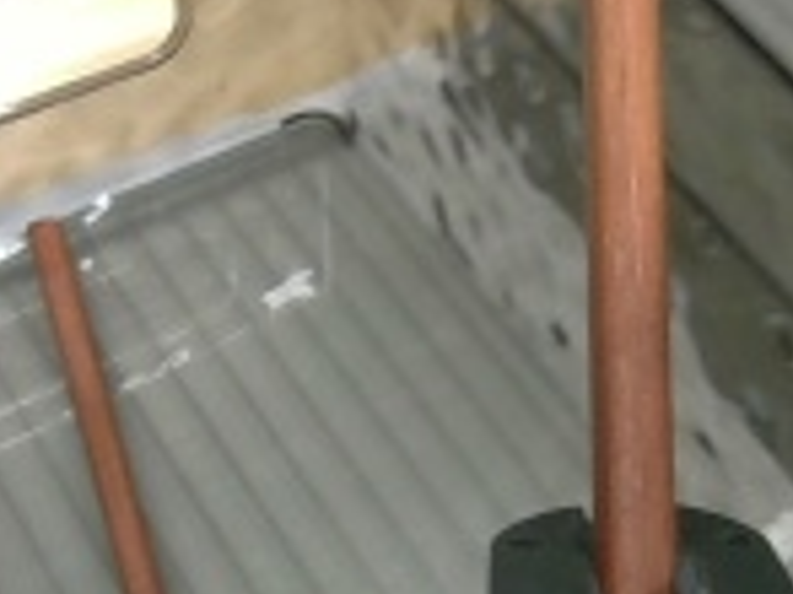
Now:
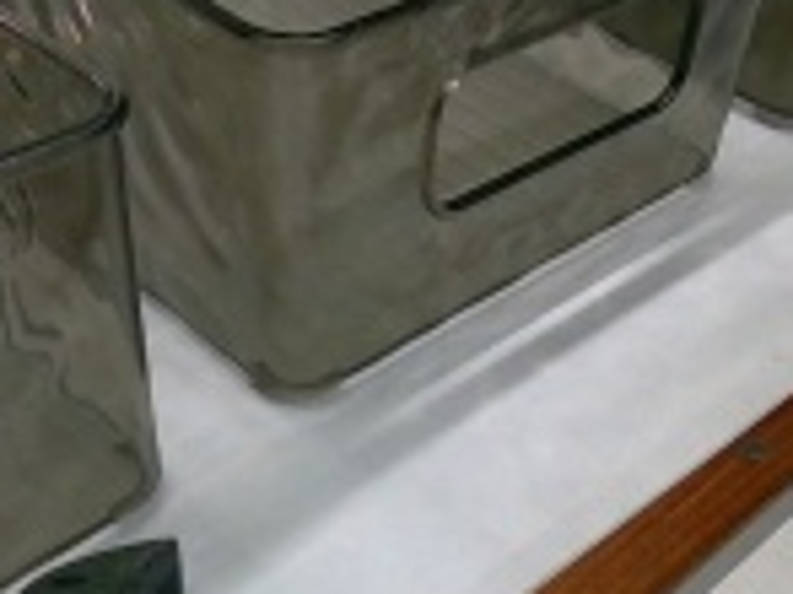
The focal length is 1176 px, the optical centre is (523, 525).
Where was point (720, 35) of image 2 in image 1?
out of view
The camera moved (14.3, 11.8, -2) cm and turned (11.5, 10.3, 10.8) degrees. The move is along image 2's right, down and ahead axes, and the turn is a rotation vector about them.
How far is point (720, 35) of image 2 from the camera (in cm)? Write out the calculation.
Match in image 1: out of view, so can't triangulate
Depth ≈ 27.3 cm
